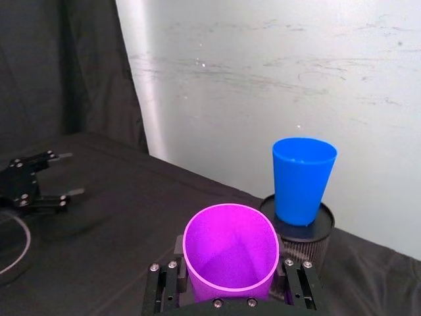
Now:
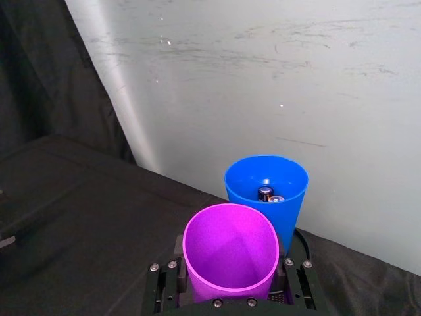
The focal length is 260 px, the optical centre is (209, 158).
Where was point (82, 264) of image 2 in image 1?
[123, 230]
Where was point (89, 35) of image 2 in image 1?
[131, 52]
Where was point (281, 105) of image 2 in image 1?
[299, 126]
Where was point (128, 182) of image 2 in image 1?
[161, 173]
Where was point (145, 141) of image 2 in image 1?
[163, 152]
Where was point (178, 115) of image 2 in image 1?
[200, 130]
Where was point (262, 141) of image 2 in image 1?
hidden
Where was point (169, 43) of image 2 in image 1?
[203, 65]
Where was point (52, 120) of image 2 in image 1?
[87, 120]
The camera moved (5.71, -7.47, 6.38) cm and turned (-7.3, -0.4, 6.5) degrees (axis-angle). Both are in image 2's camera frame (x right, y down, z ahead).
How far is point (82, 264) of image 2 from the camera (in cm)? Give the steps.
In image 1: (123, 230)
Lens distortion: small
With the camera's turn undone = (123, 230) rotated by (7.3, 0.4, -6.5) degrees = (134, 204)
Disparity in y = 204 - 264 = -60 px
Pixels from centre = 204 - 158 = 46 px
Depth = (focal length · move down - pixels from centre · move ahead) / disparity = (260 · (-7.47) - 46 · 6.38) / (-60) = (-1942.2 - 293.48) / (-60) = -2235.68 / (-60) = 37.3 cm
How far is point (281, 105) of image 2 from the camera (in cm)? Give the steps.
In image 1: (299, 126)
Lens distortion: small
With the camera's turn undone = (299, 126) rotated by (7.3, 0.4, -6.5) degrees = (297, 81)
Disparity in y = 81 - 105 = -24 px
Pixels from centre = 81 - 158 = -77 px
Depth = (focal length · move down - pixels from centre · move ahead) / disparity = (260 · (-7.47) - (-77) · 6.38) / (-24) = (-1942.2 - (-491.26)) / (-24) = -1450.94 / (-24) = 60.5 cm
